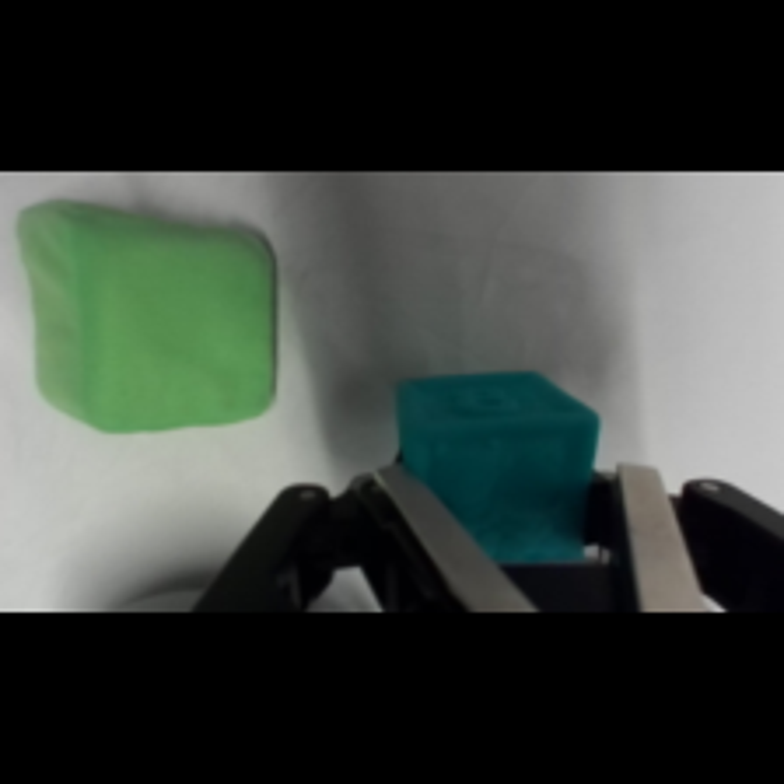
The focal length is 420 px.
> Teleop here, how wide is the light green cube located at (155, 316) so I can set the jaws? (Unit: m) Reply in plain English.
My estimate is 0.088 m.
> What distance is the light green cube located at (155, 316) from the camera at? (Unit: m) Reply in plain English.
0.142 m, roughly.
